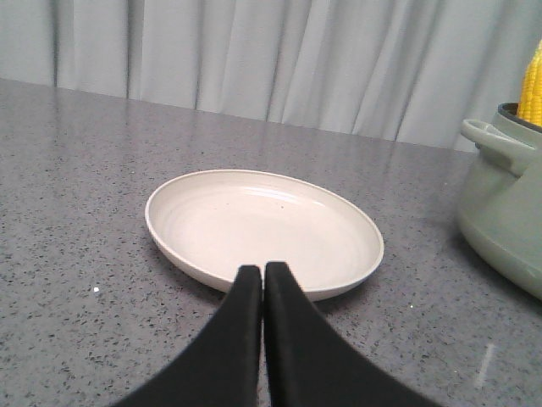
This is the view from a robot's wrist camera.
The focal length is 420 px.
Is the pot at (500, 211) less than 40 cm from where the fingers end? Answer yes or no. yes
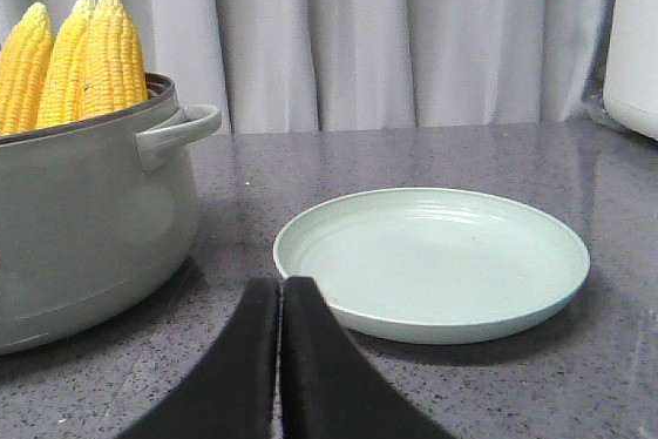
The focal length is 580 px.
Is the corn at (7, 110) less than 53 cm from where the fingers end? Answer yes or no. yes
